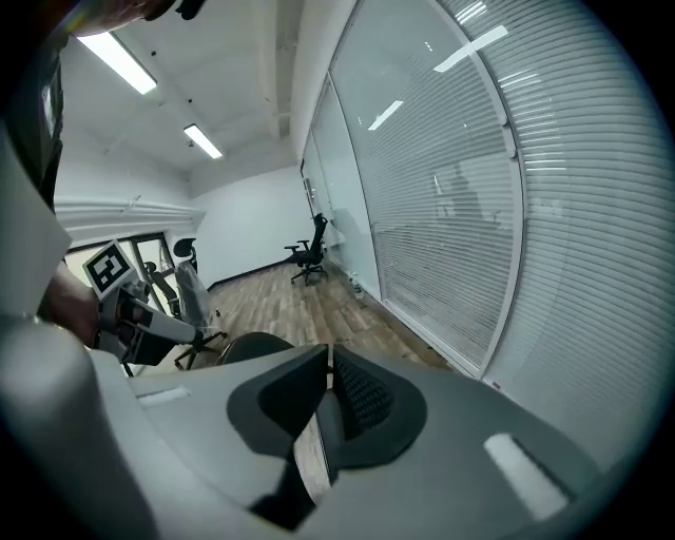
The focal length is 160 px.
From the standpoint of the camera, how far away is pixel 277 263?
4.356m

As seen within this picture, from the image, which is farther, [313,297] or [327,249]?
[327,249]

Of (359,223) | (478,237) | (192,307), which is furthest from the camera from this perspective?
(359,223)

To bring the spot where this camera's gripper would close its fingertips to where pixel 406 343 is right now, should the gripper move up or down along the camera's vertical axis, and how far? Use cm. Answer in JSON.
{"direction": "down", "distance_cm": 53.9}

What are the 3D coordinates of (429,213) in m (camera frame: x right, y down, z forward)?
(0.517, -0.283, 0.761)

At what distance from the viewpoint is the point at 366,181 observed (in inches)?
48.85

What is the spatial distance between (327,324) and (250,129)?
14.317 ft

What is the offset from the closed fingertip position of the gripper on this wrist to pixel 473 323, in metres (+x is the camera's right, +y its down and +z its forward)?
(0.726, 0.242, 0.538)

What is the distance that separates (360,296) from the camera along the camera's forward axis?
187.8 cm

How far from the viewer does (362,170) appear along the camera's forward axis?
4.055ft

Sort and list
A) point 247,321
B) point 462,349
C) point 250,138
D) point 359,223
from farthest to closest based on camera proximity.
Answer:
1. point 250,138
2. point 247,321
3. point 359,223
4. point 462,349

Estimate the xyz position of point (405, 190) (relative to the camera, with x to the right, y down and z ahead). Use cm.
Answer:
(43.8, -46.2, 87.3)

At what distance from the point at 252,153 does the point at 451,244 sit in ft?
15.891

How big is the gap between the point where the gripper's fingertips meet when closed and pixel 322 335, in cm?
145.0

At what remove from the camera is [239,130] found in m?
2.630

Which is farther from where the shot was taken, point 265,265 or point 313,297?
point 265,265

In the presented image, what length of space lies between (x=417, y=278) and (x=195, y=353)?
2.159 m

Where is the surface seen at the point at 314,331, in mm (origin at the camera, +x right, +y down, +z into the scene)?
(-185, 647, 1503)

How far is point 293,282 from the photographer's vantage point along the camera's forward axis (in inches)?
114.89

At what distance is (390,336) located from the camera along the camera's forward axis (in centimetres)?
120.3

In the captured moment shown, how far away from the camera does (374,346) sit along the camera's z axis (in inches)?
45.57

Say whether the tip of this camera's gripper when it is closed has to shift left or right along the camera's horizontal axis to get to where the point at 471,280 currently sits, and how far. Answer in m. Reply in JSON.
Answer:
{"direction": "right", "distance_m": 0.661}

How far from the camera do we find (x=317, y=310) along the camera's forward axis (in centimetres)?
185.3

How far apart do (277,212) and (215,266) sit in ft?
7.642

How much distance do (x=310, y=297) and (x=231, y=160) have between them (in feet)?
13.742

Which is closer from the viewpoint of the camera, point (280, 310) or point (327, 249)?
point (280, 310)

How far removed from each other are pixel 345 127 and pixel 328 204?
4.359 ft
